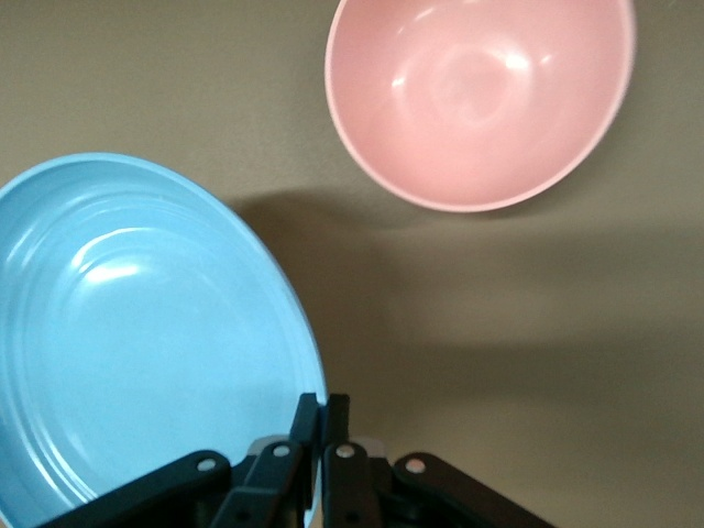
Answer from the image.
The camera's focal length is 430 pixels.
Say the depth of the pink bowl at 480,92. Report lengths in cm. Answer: It's about 23.2 centimeters away.
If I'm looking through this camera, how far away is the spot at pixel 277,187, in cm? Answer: 27.1 centimeters from the camera.
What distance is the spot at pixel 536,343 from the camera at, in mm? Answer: I'd say 251 millimeters.
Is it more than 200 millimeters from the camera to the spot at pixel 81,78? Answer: yes
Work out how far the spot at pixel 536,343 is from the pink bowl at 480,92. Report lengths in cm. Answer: Best guess: 14.7 centimeters.
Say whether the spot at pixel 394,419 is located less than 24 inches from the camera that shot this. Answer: yes
